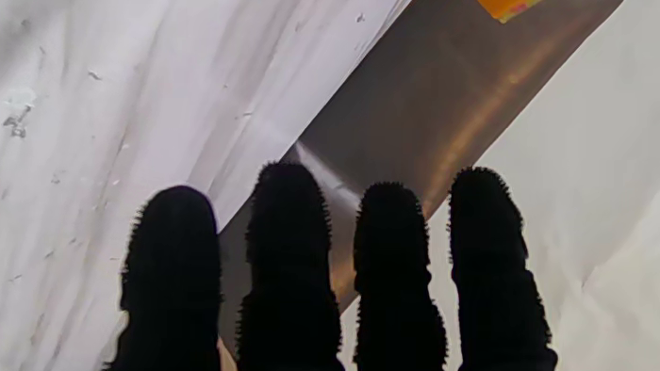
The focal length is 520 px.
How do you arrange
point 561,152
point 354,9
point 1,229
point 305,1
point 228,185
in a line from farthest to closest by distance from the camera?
point 561,152 > point 228,185 > point 354,9 > point 305,1 > point 1,229

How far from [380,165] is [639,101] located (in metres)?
0.32

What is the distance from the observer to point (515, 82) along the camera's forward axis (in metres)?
0.59

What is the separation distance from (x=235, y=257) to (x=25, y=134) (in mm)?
416

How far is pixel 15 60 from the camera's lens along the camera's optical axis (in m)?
0.20

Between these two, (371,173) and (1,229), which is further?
(371,173)

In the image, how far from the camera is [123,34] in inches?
9.28

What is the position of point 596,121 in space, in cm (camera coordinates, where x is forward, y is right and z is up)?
(57.1, 31.3, 7.5)

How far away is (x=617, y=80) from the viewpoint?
1.872ft

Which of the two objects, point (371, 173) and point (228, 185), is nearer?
point (228, 185)

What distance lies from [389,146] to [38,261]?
389mm

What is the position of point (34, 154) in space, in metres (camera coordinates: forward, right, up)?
(0.249, -0.130, 0.013)

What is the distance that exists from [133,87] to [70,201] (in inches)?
3.19

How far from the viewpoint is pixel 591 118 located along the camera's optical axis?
1.878 ft

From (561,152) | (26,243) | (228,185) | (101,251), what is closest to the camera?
(26,243)

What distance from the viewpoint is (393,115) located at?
61.2 centimetres

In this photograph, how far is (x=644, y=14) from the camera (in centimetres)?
57.1

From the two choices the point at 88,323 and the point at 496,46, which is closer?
the point at 88,323

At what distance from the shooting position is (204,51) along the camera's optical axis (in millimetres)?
286

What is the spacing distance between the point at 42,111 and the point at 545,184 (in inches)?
19.92

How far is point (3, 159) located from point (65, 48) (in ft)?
0.19

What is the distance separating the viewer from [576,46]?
1.907ft

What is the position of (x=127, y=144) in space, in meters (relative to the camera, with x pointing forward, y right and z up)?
(0.302, -0.110, 0.022)
